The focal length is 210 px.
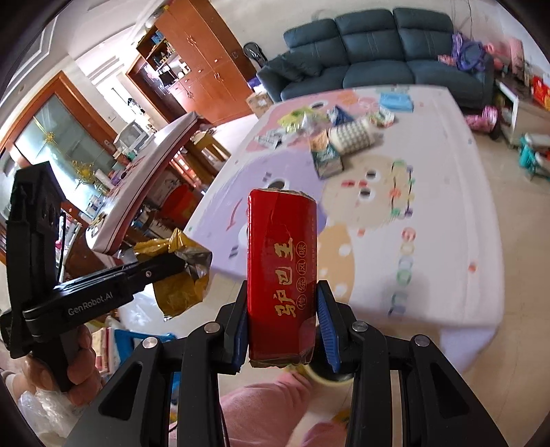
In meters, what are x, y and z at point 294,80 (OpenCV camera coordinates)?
(0.098, -1.435, 1.561)

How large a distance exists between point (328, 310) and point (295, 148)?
45.4 cm

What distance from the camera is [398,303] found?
0.22m

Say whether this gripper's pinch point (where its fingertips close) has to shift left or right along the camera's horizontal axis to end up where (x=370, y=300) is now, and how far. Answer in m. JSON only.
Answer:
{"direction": "right", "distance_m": 0.105}

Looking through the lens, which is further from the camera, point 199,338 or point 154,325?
point 154,325

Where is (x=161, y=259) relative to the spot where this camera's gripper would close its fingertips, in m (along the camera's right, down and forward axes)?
(-0.099, -0.018, 0.017)

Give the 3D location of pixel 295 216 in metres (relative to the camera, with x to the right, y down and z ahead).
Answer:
(0.005, -0.010, 0.103)

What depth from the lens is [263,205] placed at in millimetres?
100

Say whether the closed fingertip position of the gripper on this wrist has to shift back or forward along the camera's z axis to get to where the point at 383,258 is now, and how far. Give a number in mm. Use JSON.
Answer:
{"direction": "forward", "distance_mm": 126}

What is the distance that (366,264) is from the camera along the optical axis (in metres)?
0.26

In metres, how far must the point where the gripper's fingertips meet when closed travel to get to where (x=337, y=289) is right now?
0.15

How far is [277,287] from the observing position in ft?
0.32

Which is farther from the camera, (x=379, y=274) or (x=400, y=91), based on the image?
(x=400, y=91)

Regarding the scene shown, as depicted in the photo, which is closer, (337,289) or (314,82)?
(337,289)

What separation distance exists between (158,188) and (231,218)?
1732mm

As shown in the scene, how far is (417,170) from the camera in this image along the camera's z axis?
11.66 inches

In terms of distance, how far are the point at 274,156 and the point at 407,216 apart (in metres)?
0.34

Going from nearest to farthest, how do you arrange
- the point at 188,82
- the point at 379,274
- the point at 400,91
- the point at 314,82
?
the point at 379,274
the point at 400,91
the point at 314,82
the point at 188,82

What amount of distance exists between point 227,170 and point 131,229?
3.329ft

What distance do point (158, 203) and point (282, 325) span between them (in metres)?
2.04

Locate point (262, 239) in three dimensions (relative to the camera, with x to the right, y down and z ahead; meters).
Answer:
(-0.010, 0.002, 0.099)

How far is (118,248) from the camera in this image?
3.145ft

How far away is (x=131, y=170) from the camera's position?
3.899 ft

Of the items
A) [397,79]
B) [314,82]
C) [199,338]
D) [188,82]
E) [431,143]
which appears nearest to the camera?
[199,338]

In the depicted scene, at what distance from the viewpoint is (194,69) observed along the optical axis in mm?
2023

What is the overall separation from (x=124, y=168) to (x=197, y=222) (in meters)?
1.63

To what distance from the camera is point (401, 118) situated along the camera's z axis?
14.90 inches
